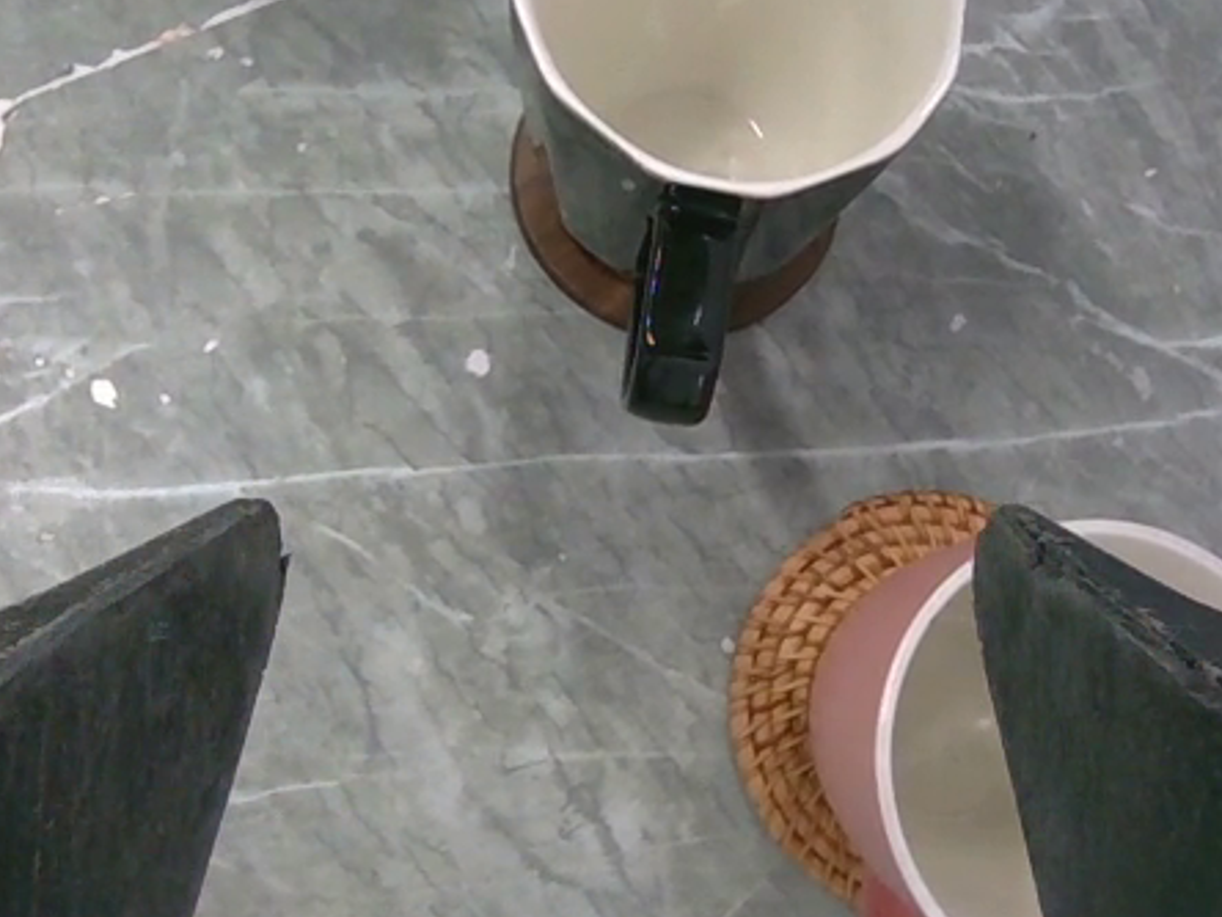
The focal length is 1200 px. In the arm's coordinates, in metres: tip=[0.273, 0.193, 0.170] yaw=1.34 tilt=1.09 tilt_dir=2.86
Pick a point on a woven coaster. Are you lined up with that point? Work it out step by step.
Woven coaster: pixel (895, 527)
Where the gripper would land if lowered straight down: (590, 593)
Offset right in the picture ≈ 0.080 m
Offset up in the picture ≈ 0.017 m
Picture right, in the arm's axes = (cos(yaw), sin(yaw)) = (cos(1.34), sin(1.34)) = (0.229, 0.973)
Picture up, in the arm's axes = (-sin(yaw), cos(yaw)) = (-0.973, 0.229)
Move = offset right × picture right + offset up × picture up = 0.080 × (0.229, 0.973) + 0.017 × (-0.973, 0.229) = (0.002, 0.082) m
New position = tip + move = (0.273, 0.193) + (0.002, 0.082) = (0.275, 0.275) m
Length of the move = √(0.002² + 0.082²) = 0.082 m
Lined up (within 0.02 m)? 0.082 ≥ 0.02, so no
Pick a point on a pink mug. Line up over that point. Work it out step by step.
Pink mug: pixel (937, 788)
Where the gripper would land if lowered straight down: (590, 593)
Offset right in the picture ≈ 0.090 m
Offset up in the picture ≈ -0.049 m
Picture right, in the arm's axes = (cos(yaw), sin(yaw)) = (cos(1.34), sin(1.34)) = (0.229, 0.973)
Picture up, in the arm's axes = (-sin(yaw), cos(yaw)) = (-0.973, 0.229)
Move = offset right × picture right + offset up × picture up = 0.090 × (0.229, 0.973) + (-0.049) × (-0.973, 0.229) = (0.068, 0.076) m
New position = tip + move = (0.273, 0.193) + (0.068, 0.076) = (0.341, 0.269) m
Length of the move = √(0.068² + 0.076²) = 0.102 m
Lined up before the move (within 0.02 m)? 0.102 ≥ 0.02, so no
